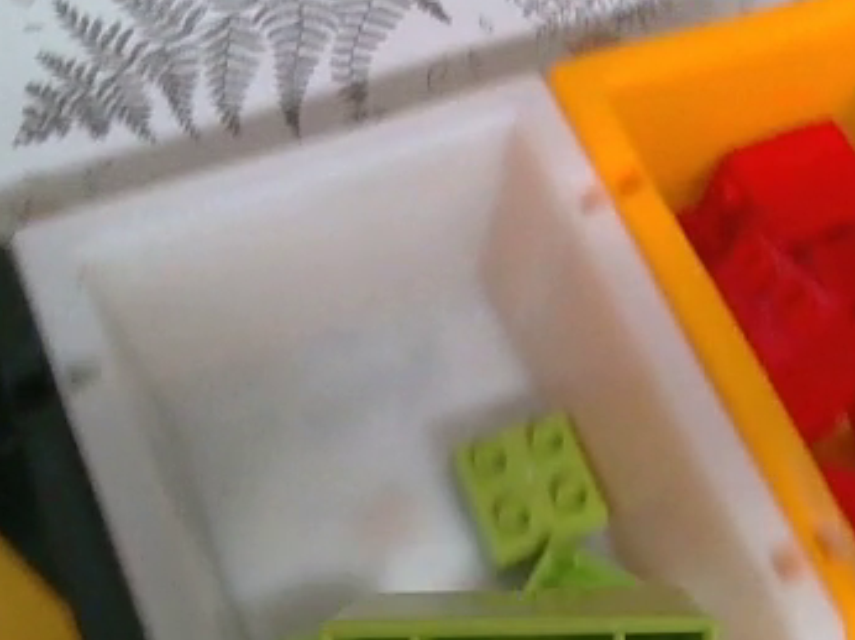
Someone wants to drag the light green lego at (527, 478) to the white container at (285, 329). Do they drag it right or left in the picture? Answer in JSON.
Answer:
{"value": "left"}
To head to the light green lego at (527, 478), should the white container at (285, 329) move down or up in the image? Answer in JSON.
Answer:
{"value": "down"}
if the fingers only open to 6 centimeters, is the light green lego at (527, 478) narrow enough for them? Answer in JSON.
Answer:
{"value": true}
